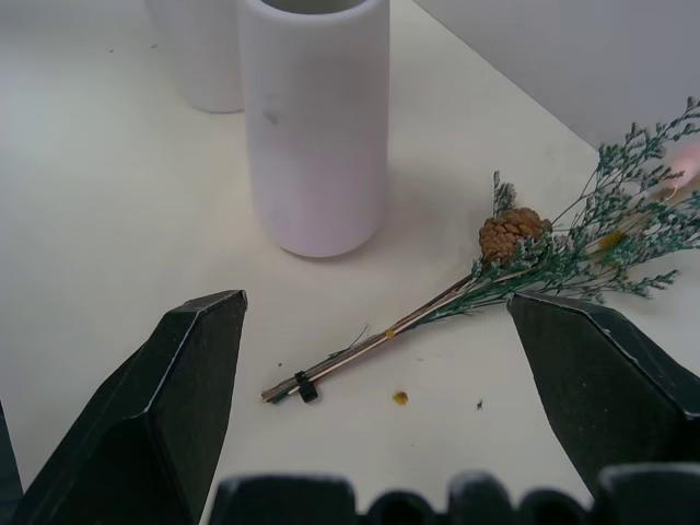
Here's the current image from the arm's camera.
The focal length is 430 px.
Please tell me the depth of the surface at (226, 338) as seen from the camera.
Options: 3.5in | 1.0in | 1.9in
3.5in
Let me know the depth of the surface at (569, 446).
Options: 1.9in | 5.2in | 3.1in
3.1in
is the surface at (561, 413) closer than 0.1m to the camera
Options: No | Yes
Yes
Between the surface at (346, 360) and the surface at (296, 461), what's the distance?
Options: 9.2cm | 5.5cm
5.5cm
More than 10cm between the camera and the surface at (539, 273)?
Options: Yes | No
Yes
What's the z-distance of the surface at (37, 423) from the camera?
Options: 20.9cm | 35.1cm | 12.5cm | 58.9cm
20.9cm
